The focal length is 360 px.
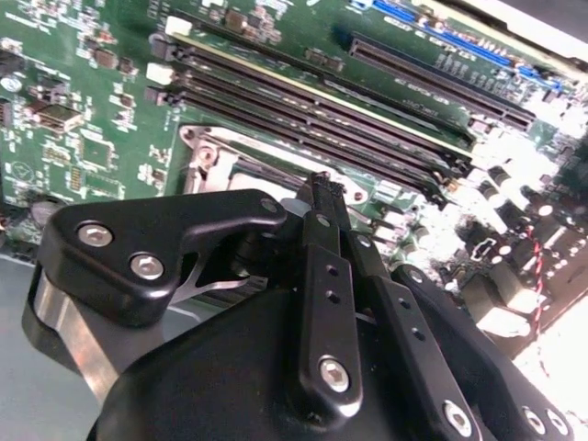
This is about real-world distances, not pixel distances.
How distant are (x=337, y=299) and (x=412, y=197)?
5.10 inches

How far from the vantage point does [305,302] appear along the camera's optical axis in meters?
0.077

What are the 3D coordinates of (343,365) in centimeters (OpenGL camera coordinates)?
(0.9, -2.6, -6.5)

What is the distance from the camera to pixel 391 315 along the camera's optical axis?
8.6 centimetres

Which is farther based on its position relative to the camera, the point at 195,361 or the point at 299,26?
the point at 299,26

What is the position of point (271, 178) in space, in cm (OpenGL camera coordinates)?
(-1.1, 2.1, -18.9)

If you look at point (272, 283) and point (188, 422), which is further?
point (272, 283)

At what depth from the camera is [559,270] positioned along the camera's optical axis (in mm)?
194

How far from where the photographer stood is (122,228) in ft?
0.252

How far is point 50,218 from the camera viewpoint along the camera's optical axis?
0.232ft

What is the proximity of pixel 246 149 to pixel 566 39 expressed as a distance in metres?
0.132

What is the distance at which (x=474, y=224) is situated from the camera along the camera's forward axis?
20.3 centimetres

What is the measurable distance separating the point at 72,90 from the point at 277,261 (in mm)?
144

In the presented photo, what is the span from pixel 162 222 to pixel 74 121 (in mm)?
133

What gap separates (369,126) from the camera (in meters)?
0.172

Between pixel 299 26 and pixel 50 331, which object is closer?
pixel 50 331

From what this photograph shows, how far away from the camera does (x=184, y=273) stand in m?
0.095

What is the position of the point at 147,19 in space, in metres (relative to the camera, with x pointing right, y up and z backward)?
(-0.064, 0.087, -0.157)

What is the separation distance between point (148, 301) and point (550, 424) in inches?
3.49

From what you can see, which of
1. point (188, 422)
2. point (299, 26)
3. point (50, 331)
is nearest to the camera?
point (188, 422)

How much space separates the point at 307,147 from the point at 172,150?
0.071 metres

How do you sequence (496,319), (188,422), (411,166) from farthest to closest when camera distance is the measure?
(496,319)
(411,166)
(188,422)

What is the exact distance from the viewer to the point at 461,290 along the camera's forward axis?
22.8 centimetres
